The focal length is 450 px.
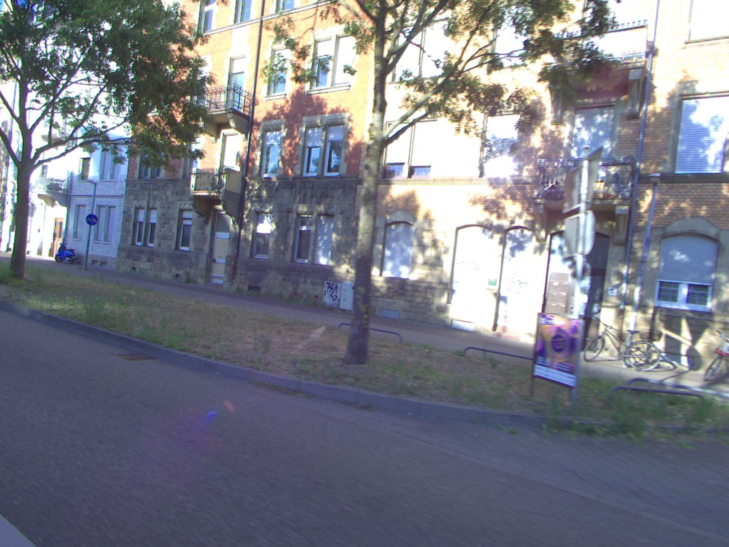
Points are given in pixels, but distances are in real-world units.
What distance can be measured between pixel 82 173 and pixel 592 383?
30748 mm

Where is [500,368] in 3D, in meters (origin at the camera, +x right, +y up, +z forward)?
(2.61, -1.74, 8.50)

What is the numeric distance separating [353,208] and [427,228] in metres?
3.22

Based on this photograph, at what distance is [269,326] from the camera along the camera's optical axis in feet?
36.3

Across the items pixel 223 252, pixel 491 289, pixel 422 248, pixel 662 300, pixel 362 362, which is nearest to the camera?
pixel 362 362

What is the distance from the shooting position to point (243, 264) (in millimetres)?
20312

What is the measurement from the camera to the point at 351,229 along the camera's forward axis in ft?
57.3

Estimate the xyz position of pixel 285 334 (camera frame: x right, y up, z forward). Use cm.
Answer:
(-175, -130, 996)

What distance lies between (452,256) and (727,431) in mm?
9871

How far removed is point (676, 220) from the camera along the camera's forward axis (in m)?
12.1

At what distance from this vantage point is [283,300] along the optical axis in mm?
18672

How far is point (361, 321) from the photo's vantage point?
681 cm

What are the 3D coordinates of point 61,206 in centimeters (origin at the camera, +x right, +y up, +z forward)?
(-1894, 402, 2851)

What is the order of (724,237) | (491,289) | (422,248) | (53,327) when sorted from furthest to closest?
(422,248)
(491,289)
(724,237)
(53,327)

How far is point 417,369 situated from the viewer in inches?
289

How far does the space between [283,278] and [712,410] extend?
50.1 ft

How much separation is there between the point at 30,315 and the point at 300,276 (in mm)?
10329

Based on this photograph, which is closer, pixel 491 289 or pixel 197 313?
pixel 197 313

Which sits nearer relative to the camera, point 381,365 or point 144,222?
point 381,365

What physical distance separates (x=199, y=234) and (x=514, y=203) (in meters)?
15.0

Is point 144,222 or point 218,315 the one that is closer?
point 218,315

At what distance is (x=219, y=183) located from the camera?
71.4ft

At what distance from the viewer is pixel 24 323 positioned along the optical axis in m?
8.41
